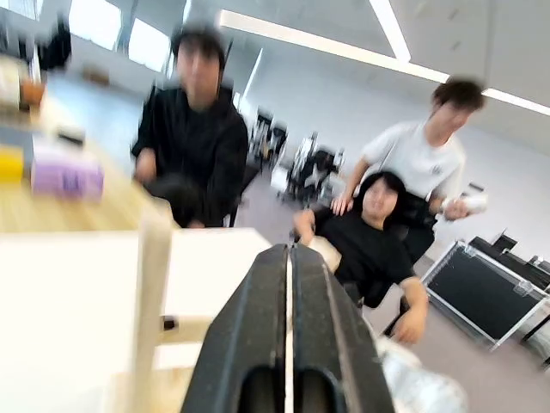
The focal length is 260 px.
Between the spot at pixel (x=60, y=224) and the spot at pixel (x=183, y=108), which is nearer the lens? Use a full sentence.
Of the spot at pixel (x=183, y=108) and the spot at pixel (x=60, y=224), the camera is closer to the spot at pixel (x=60, y=224).
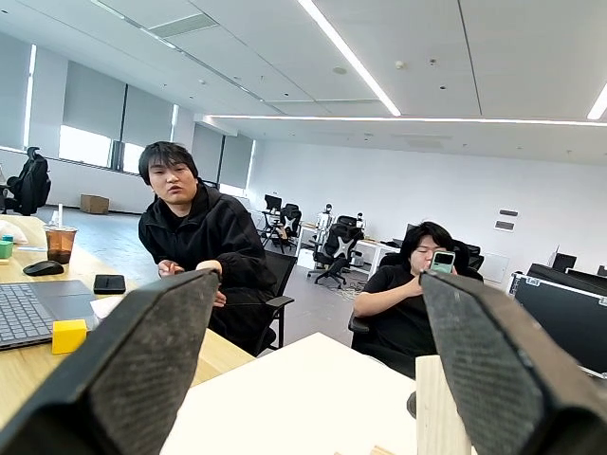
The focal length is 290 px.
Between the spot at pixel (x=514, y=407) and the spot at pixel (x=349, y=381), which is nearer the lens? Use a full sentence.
Of the spot at pixel (x=349, y=381) and the spot at pixel (x=514, y=407), the camera is closer to the spot at pixel (x=514, y=407).
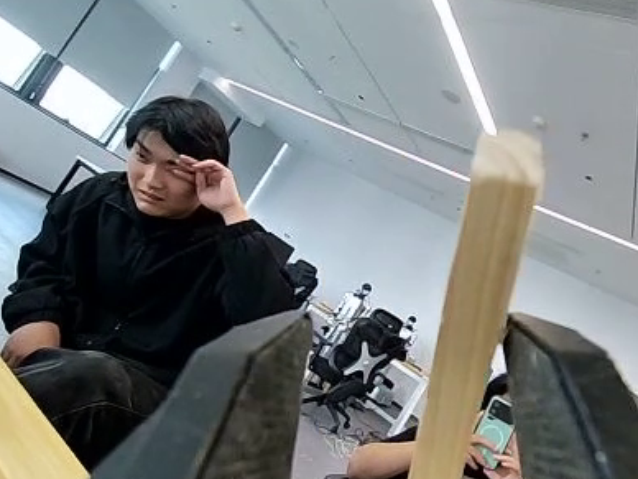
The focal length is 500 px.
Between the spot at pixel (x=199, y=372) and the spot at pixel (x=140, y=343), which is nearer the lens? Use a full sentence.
Of the spot at pixel (x=140, y=343) and the spot at pixel (x=199, y=372), the camera is closer to the spot at pixel (x=199, y=372).
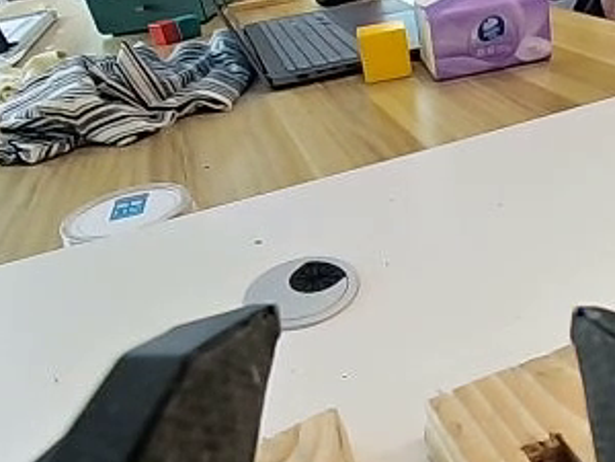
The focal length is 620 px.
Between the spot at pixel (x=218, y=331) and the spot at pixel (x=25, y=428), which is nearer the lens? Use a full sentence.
Of the spot at pixel (x=25, y=428) and the spot at pixel (x=218, y=331), the camera is closer to the spot at pixel (x=218, y=331).
